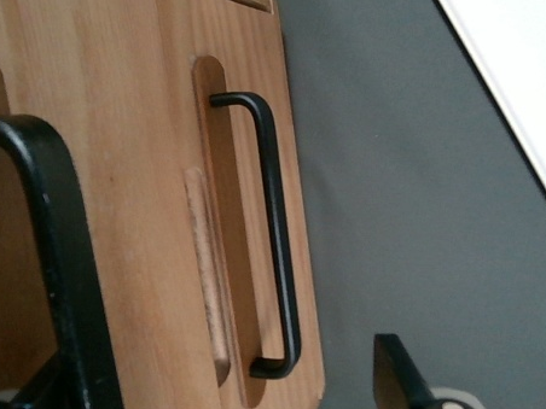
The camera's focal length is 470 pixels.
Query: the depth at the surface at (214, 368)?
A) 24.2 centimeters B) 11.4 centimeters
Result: A
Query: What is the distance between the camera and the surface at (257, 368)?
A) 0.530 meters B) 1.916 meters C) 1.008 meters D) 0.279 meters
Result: D
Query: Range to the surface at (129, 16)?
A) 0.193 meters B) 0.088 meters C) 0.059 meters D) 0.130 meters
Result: A
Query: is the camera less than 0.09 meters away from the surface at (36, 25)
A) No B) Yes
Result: A
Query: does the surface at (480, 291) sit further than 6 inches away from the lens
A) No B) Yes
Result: B
